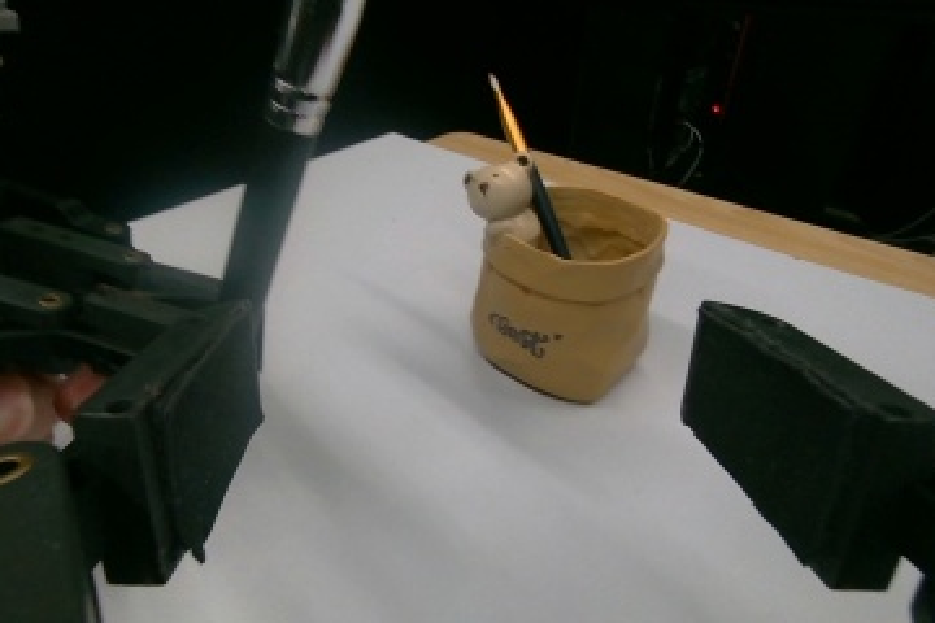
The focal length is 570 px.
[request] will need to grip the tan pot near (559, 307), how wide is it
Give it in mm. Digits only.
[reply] 73
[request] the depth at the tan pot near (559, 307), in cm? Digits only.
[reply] 23.4
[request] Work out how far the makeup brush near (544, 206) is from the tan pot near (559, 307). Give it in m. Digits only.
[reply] 0.055
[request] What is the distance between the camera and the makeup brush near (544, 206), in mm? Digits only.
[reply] 262
